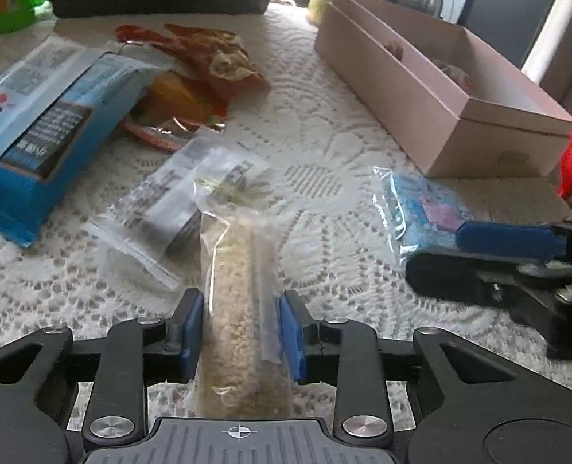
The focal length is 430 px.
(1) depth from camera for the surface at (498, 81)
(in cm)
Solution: 42.4 cm
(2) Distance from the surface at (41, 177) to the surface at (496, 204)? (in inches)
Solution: 12.1 in
